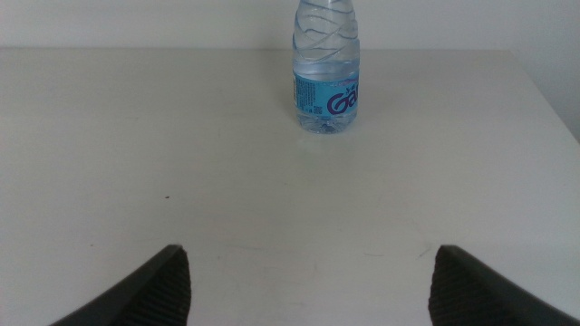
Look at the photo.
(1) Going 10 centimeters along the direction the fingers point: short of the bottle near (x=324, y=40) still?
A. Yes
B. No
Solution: A
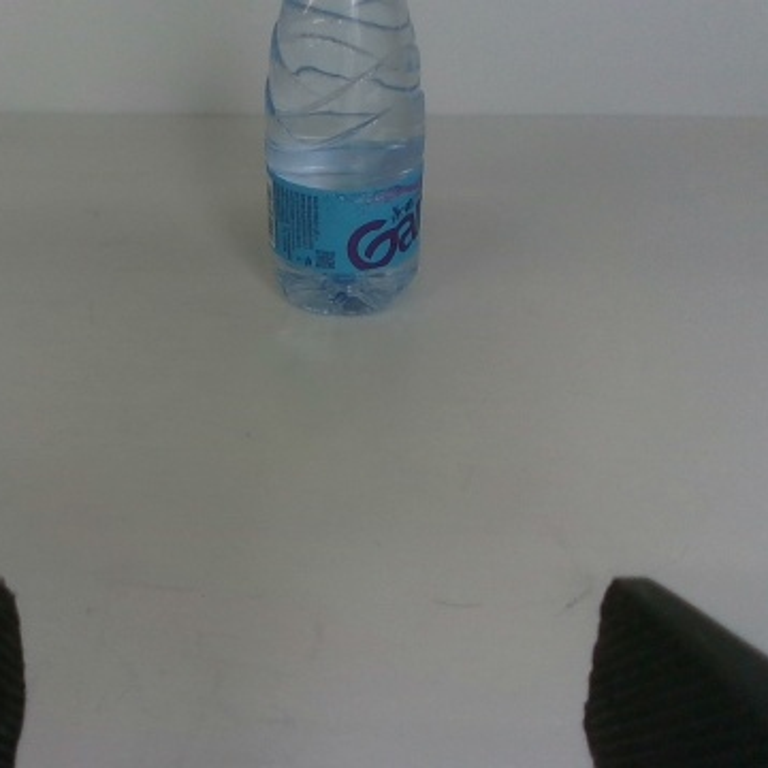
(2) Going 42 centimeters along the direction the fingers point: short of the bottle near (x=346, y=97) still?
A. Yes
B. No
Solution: B
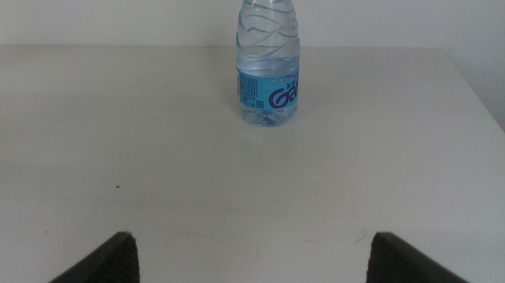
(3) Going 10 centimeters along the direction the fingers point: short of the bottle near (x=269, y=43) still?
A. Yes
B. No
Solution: A
